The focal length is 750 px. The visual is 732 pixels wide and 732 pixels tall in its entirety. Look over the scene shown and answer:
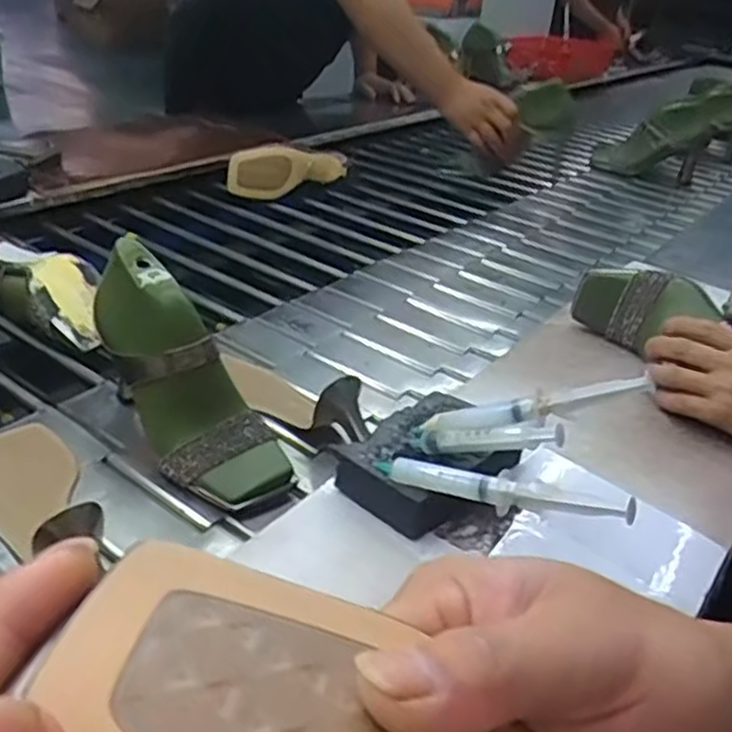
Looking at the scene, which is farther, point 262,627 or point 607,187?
point 607,187

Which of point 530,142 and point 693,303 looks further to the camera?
point 530,142

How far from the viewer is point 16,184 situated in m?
1.040

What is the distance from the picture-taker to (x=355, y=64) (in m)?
1.909

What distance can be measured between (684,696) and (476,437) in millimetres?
320

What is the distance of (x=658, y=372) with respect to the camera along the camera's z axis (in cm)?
68.6

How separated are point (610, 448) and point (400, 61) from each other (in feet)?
3.208

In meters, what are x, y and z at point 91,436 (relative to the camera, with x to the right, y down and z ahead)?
(-0.241, 0.062, 0.663)

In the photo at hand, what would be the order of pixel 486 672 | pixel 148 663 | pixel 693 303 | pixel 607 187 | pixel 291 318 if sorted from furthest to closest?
pixel 607 187 > pixel 291 318 > pixel 693 303 > pixel 486 672 > pixel 148 663

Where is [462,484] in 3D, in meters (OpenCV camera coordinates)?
(0.060, 0.074, 0.474)

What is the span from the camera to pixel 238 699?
0.152m

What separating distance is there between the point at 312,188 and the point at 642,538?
0.927 metres

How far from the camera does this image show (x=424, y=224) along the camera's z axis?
1236 millimetres

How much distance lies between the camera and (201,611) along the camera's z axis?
0.544 ft

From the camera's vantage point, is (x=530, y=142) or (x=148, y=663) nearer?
(x=148, y=663)

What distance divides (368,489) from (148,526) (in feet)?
0.590

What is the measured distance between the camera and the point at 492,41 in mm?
2219

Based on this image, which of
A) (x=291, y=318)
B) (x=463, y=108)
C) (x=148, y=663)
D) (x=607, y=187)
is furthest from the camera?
(x=607, y=187)

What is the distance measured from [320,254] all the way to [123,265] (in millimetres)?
485

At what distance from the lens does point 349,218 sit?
125.8 cm

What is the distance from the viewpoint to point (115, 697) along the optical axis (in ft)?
0.444

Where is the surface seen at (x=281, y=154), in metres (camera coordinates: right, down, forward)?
(-0.140, -0.349, 1.243)

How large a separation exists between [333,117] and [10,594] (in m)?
2.255
